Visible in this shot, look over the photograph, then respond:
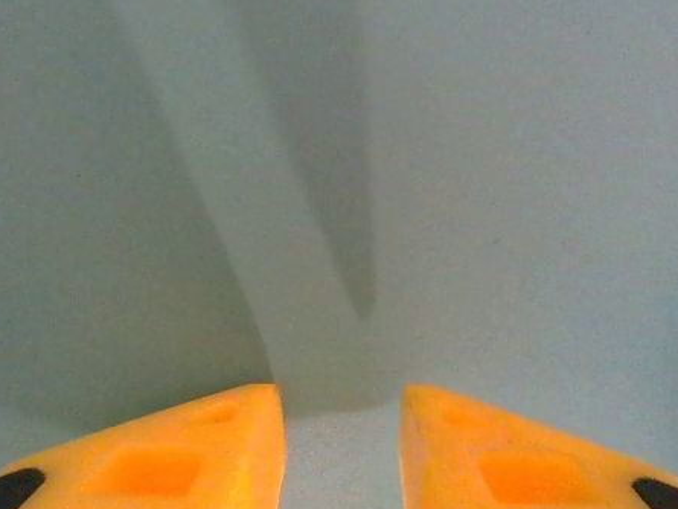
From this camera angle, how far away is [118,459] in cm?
7.0

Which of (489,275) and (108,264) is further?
(489,275)

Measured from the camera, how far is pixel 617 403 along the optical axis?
0.388 ft

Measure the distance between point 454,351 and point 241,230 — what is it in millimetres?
43

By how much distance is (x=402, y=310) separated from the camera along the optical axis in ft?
0.316

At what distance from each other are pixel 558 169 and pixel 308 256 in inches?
1.72

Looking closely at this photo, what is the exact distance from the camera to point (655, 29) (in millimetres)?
93

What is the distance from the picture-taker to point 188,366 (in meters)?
0.087

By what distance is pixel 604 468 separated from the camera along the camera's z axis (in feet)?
0.219

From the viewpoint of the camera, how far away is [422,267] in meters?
0.095

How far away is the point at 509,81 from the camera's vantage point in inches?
3.46

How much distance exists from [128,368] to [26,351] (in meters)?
0.013

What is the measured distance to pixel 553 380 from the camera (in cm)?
11.2

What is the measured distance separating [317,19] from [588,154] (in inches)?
2.01

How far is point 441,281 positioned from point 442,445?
3.2 centimetres

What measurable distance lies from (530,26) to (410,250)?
3.8 centimetres

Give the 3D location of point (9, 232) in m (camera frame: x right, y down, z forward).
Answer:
(-0.041, -0.003, 0.074)

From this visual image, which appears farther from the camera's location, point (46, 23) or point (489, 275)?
point (489, 275)

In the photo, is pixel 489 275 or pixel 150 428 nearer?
pixel 150 428

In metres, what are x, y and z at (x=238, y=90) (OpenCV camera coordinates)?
(-0.013, -0.021, 0.077)

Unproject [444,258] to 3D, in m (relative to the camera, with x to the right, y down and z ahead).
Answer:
(0.017, 0.001, 0.096)
